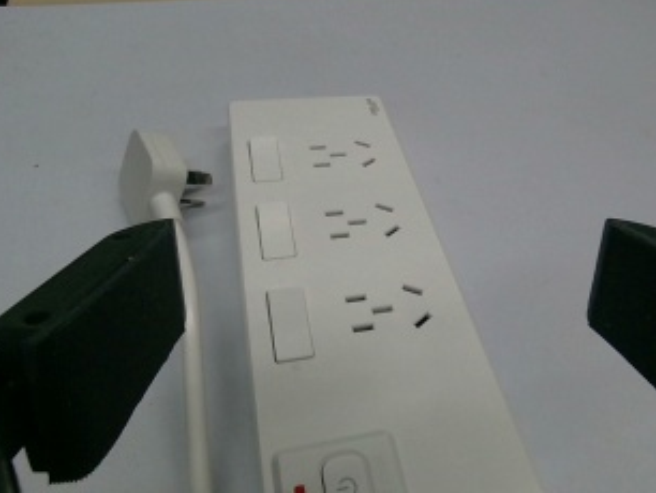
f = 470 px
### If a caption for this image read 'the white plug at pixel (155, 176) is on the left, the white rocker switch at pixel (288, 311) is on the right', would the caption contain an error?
no

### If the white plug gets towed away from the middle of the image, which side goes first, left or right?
left

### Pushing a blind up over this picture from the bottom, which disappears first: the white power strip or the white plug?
the white power strip

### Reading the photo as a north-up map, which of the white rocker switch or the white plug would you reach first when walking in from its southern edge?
the white rocker switch

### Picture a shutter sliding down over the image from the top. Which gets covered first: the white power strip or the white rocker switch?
the white rocker switch

